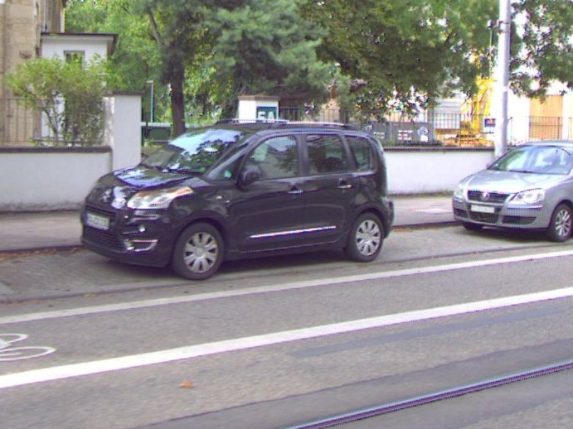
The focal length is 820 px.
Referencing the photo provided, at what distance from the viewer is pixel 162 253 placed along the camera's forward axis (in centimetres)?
864

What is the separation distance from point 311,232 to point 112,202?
8.21 feet

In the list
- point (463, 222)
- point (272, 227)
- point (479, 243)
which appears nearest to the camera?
point (272, 227)

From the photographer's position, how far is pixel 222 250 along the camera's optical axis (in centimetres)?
906

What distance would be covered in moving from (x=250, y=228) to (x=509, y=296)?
2.72 meters

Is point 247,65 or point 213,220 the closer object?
point 213,220

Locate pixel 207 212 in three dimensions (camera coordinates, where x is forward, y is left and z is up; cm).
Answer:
(896, 88, 2)

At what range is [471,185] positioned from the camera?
13.3 meters

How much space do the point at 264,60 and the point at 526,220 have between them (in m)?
10.1

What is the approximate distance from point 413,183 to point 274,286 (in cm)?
1098

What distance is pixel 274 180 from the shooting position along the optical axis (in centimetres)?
928

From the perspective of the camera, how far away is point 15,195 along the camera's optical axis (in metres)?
12.4

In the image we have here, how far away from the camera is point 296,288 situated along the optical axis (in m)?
8.10

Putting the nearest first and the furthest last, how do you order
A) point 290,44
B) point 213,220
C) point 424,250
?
1. point 213,220
2. point 424,250
3. point 290,44

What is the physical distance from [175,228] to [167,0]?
46.8 feet

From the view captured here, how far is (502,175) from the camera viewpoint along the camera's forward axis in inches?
520

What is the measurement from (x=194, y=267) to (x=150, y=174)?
1064 millimetres

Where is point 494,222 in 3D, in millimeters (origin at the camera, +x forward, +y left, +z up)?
(14071, -3258, -80)

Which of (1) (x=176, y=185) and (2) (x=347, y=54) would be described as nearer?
(1) (x=176, y=185)

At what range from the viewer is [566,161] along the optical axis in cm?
1352

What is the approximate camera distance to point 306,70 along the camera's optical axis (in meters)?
20.1

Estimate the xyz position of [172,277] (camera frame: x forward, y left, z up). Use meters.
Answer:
(8.55, 1.20, -0.63)
